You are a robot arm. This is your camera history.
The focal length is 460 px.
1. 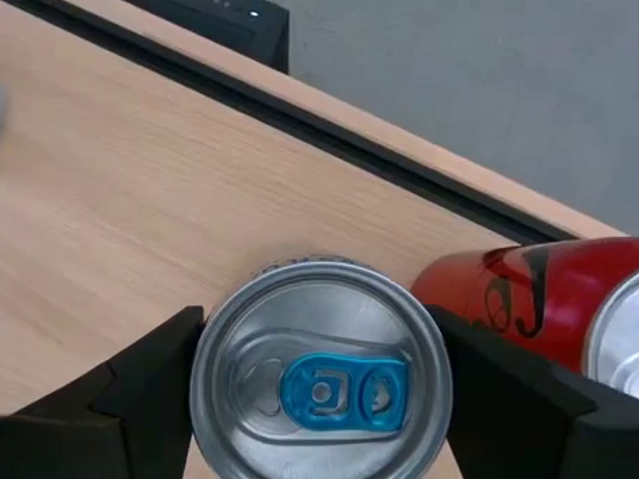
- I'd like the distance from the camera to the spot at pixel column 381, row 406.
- ~8.7 cm
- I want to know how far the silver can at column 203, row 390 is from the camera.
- ~8.2 cm
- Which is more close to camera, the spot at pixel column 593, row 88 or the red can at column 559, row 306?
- the red can at column 559, row 306
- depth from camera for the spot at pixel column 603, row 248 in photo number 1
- ~12.4 cm
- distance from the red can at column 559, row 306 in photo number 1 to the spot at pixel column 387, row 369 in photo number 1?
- ~5.7 cm
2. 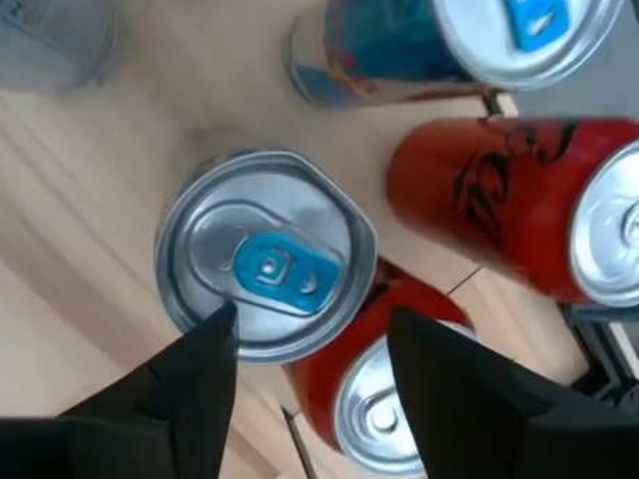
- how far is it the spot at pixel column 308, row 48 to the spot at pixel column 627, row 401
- ~37.5 cm
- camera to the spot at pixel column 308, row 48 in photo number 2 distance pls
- ~18.4 cm
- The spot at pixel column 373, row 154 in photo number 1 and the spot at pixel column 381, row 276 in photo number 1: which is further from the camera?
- the spot at pixel column 373, row 154 in photo number 1
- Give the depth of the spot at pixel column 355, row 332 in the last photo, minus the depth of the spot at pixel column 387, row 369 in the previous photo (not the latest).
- 5.3 cm
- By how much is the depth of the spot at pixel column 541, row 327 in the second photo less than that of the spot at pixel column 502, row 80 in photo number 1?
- 80.4 cm
